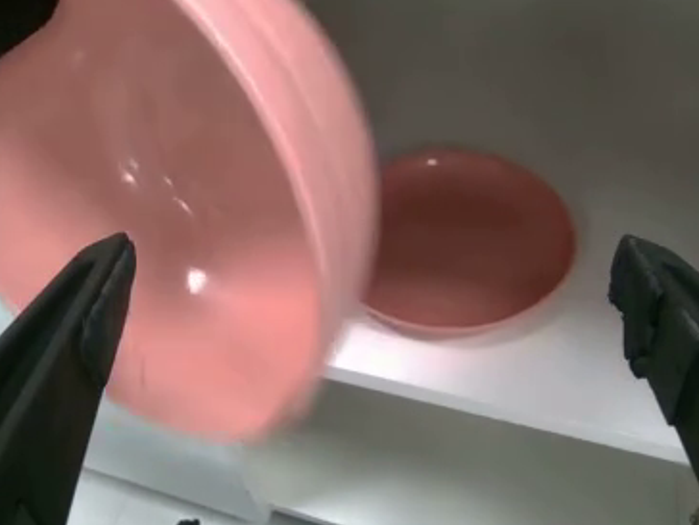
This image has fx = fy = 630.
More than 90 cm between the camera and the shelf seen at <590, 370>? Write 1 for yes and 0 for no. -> 0
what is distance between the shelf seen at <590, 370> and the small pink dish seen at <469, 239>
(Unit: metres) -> 0.116 m
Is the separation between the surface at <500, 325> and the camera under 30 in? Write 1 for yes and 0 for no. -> 1
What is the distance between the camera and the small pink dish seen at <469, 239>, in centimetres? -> 42.6 cm
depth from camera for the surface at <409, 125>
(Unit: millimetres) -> 516 mm
